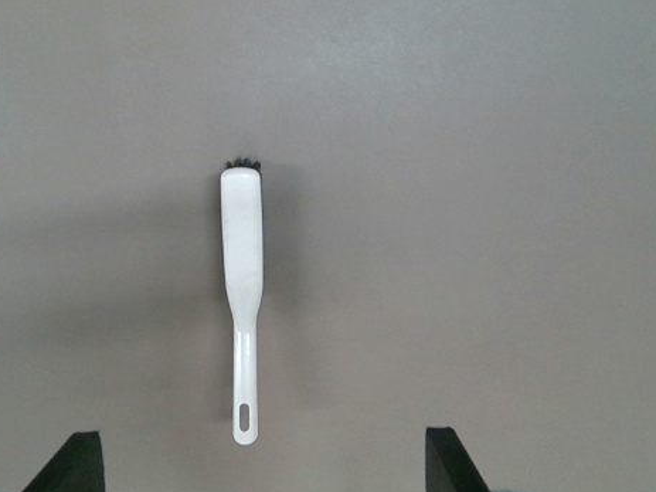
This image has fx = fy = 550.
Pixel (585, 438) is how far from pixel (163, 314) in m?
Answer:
Pixel (585, 438) lies at a distance from pixel (163, 314) of about 0.521 metres.
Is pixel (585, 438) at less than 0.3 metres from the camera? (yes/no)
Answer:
No
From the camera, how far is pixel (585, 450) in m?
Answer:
From the lens, pixel (585, 450) is about 0.678 metres away.
